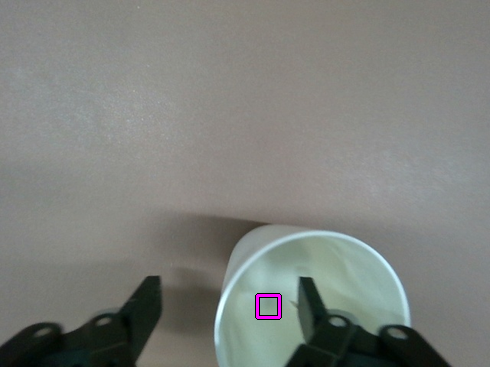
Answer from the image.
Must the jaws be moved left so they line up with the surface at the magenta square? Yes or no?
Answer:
No
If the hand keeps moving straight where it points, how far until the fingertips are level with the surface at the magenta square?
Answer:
0.9 inches
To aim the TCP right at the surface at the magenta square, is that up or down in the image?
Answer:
Down
